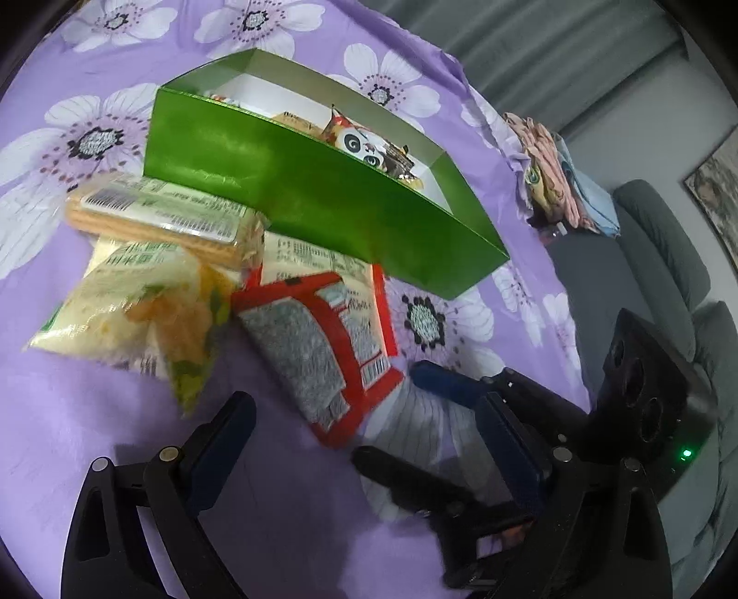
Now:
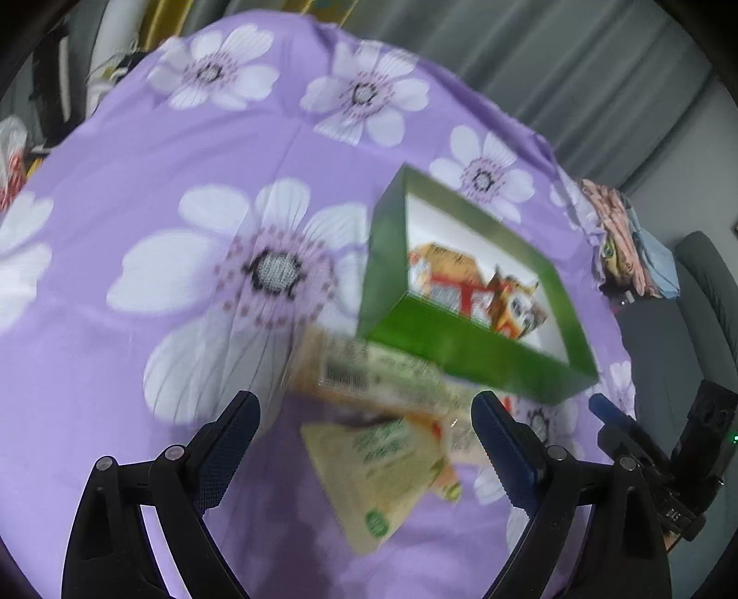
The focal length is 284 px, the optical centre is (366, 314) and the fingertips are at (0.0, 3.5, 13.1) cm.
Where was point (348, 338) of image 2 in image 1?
[135, 178]
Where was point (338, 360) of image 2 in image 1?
[109, 189]
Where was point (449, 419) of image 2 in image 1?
[243, 250]
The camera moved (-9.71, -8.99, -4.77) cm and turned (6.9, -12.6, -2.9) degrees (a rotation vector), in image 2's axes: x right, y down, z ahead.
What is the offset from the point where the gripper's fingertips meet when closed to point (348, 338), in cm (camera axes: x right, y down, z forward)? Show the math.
Same point in image 1: (135, 178)
Lens distortion: too large to triangulate
Depth: about 18.6 cm
Right of the camera = (x - centre x) * depth / focal length = (348 - 366) * 18.6 / 284 = -1.2 cm
Down from the camera = (y - centre y) * depth / focal length = (338 - 314) * 18.6 / 284 = 1.6 cm
Offset = (right, down, depth) - fingertips = (-1.2, 1.6, 18.6) - (0.0, 3.5, 13.1) = (-1.2, -1.9, 5.5) cm
Would closing now pinch that exact spot? no
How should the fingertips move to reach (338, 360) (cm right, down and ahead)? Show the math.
Same point in image 1: (109, 189)
Lens distortion: too large to triangulate
Depth: about 16.5 cm
Right of the camera = (x - centre x) * depth / focal length = (338 - 366) * 16.5 / 284 = -1.6 cm
Down from the camera = (y - centre y) * depth / focal length = (360 - 314) * 16.5 / 284 = 2.7 cm
Offset = (right, down, depth) - fingertips = (-1.6, 2.7, 16.5) - (0.0, 3.5, 13.1) = (-1.6, -0.8, 3.4) cm
Would closing now pinch that exact spot? no
